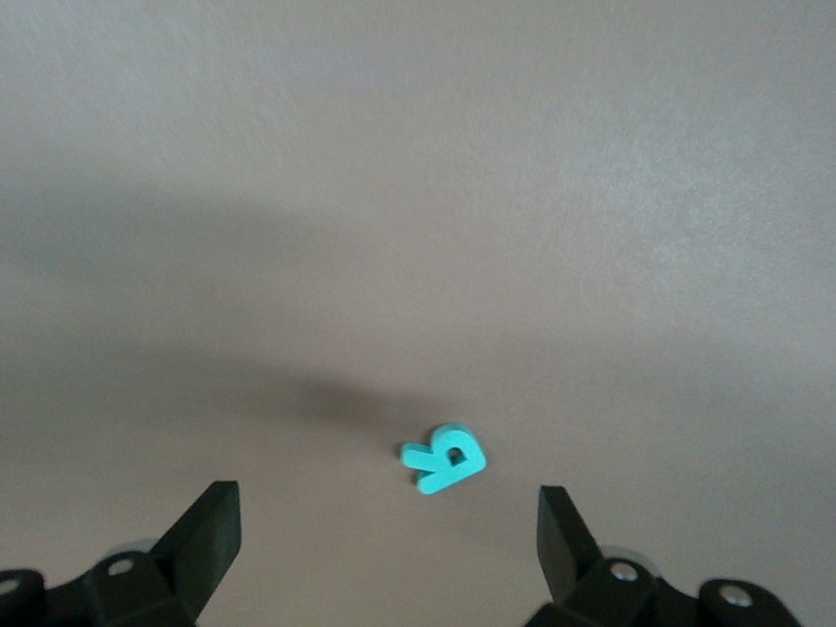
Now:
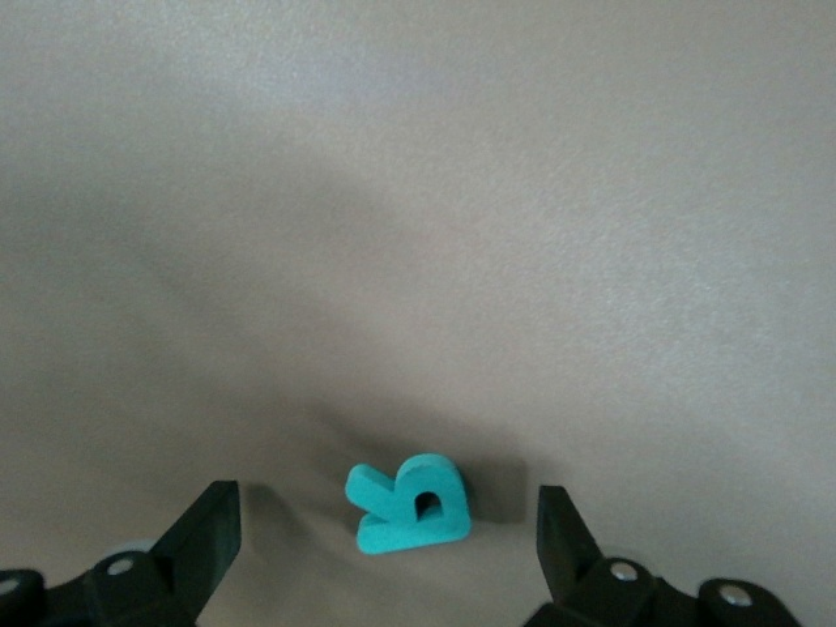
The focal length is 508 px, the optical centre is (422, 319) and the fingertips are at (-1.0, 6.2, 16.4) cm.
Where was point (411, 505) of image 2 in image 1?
[445, 458]
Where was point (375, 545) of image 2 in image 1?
[430, 488]
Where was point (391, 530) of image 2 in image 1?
[437, 477]
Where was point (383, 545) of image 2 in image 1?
[434, 486]
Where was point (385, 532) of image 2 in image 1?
[435, 478]
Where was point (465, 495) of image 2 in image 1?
[479, 444]
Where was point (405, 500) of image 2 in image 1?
[441, 457]
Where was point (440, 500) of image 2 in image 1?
[462, 451]
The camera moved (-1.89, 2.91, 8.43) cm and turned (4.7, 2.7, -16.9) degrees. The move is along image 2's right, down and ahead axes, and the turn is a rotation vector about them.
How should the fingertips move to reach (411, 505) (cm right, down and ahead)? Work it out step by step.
In image 1: (445, 458)
Lens distortion: small
With the camera's turn undone = (445, 458) rotated by (-4.7, -2.7, 16.9) degrees = (373, 501)
Disparity in x = 373 − 411 = -38 px
Pixels from centre = 373 − 422 = -49 px
Depth = (focal length × move right − pixels from centre × move ahead) ÷ disparity = (508 × (-1.89) − (-49) × 8.43) ÷ (-38) = (-960.12 − (-413.07)) ÷ (-38) = -547.05 ÷ (-38) = 14.4 cm
Right of the camera = (x − centre x) × depth ÷ focal length = (411 − 422) × 14.4 ÷ 508 = -0.3 cm
Down from the camera = (y − centre y) × depth ÷ focal length = (505 − 319) × 14.4 ÷ 508 = 5.3 cm
Offset = (right, down, depth) − fingertips = (-0.3, 5.3, 14.4) − (-1.0, 6.2, 16.4) = (0.7, -0.9, -2.0) cm
Is that point where the fingertips would close? maybe
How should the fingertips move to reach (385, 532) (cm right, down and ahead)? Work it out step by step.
In image 1: (435, 478)
Lens distortion: small
With the camera's turn undone = (435, 478) rotated by (-4.7, -2.7, 16.9) degrees = (357, 518)
Disparity in x = 357 − 385 = -28 px
Pixels from centre = 357 − 422 = -65 px
Depth = (focal length × move right − pixels from centre × move ahead) ÷ disparity = (508 × (-1.89) − (-65) × 8.43) ÷ (-28) = (-960.12 − (-547.95)) ÷ (-28) = -412.17 ÷ (-28) = 14.7 cm
Right of the camera = (x − centre x) × depth ÷ focal length = (385 − 422) × 14.7 ÷ 508 = -1.1 cm
Down from the camera = (y − centre y) × depth ÷ focal length = (532 − 319) × 14.7 ÷ 508 = 6.2 cm
Offset = (right, down, depth) − fingertips = (-1.1, 6.2, 14.7) − (-1.0, 6.2, 16.4) = (-0.1, 0.0, -1.7) cm
Is that point where the fingertips would close? yes
